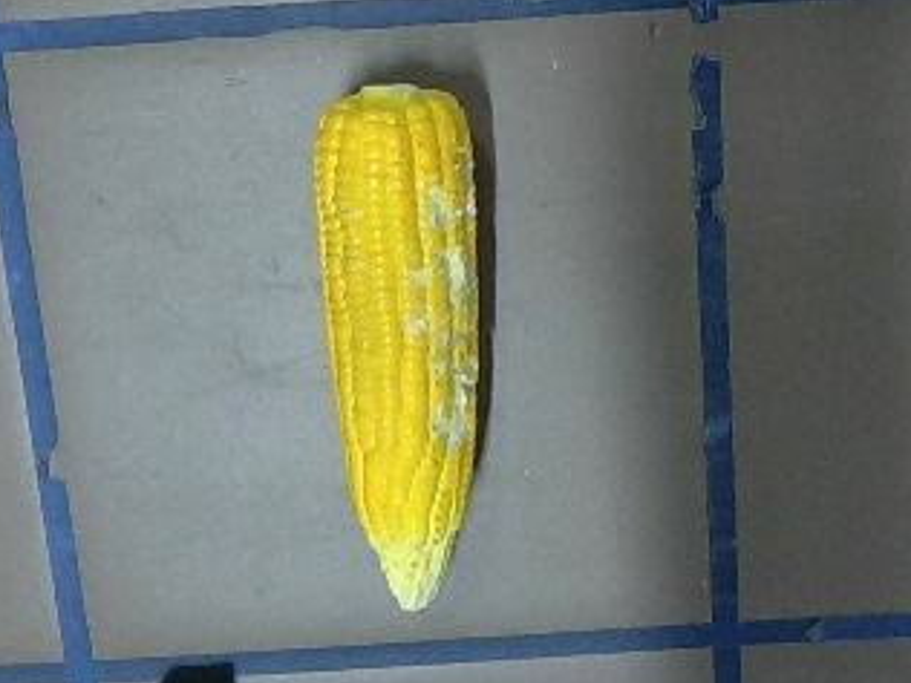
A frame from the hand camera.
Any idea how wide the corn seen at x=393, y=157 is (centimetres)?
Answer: Approx. 4.7 cm.
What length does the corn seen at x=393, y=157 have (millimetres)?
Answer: Approx. 181 mm.
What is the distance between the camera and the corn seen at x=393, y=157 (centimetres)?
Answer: Approx. 41.0 cm.
